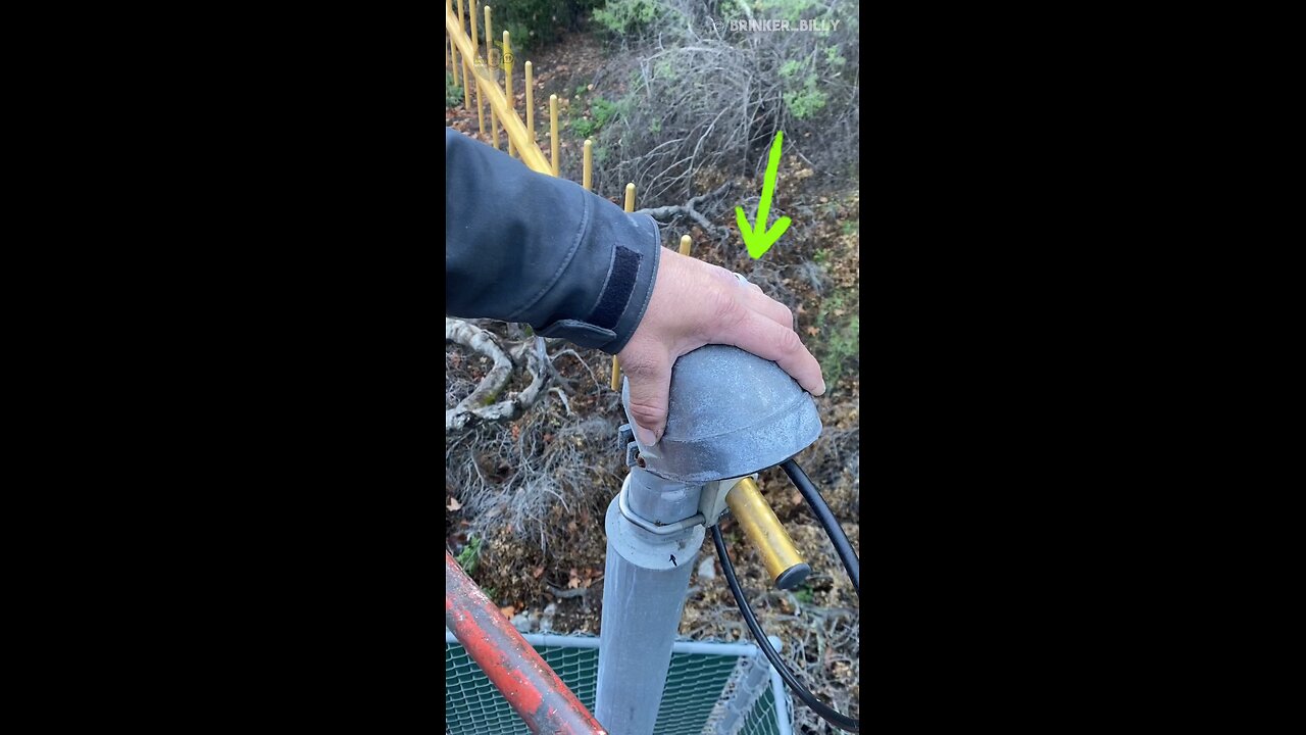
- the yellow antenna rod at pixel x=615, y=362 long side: 7.2in
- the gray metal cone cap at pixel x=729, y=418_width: 4.9in
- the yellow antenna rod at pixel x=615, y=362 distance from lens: 30.8in
